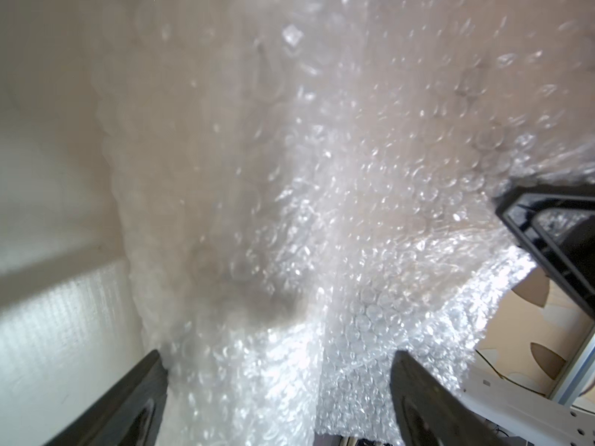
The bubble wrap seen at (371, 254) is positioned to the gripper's right.
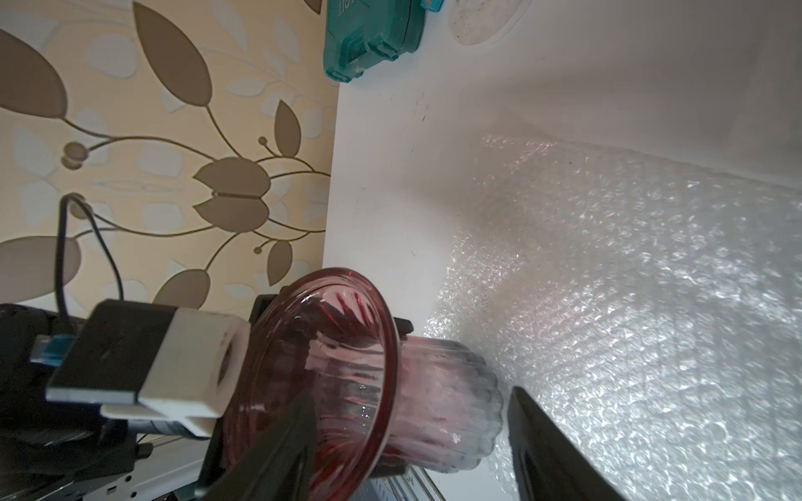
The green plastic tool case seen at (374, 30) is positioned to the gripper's left.
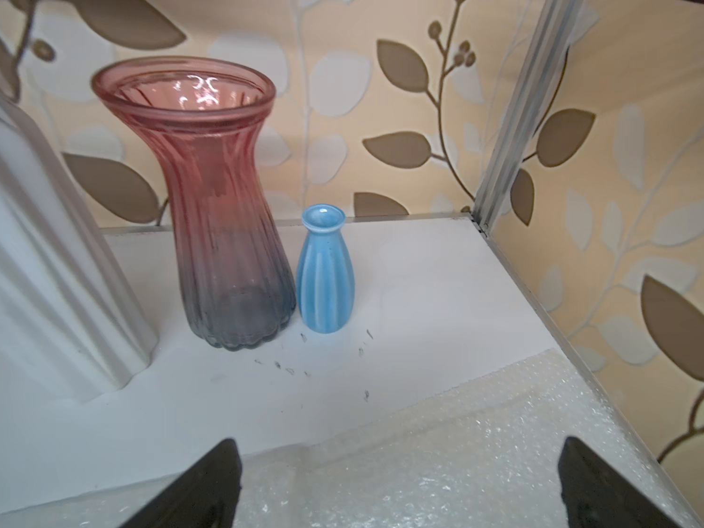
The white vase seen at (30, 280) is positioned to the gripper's left.
